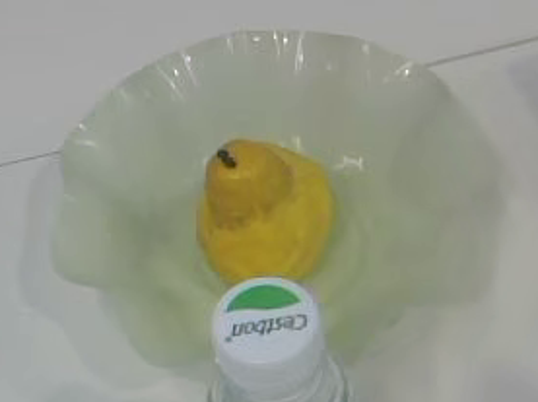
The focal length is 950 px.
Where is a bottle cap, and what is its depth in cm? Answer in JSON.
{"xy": [267, 323], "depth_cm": 26.9}
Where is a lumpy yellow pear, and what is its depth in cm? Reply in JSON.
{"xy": [267, 206], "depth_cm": 44.1}
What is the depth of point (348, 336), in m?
0.471
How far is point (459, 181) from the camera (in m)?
0.474
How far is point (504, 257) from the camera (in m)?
0.499
